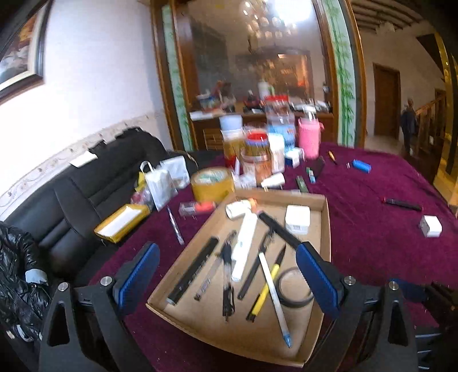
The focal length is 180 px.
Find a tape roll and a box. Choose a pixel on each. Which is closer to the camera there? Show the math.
Tape roll: at (212, 184), depth ~ 41.6 cm
Box: at (258, 340), depth ~ 15.5 cm
Depths: 15.5 < 41.6
Closer: box
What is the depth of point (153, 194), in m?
0.964
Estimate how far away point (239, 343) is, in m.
0.155
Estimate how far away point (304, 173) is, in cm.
50.3
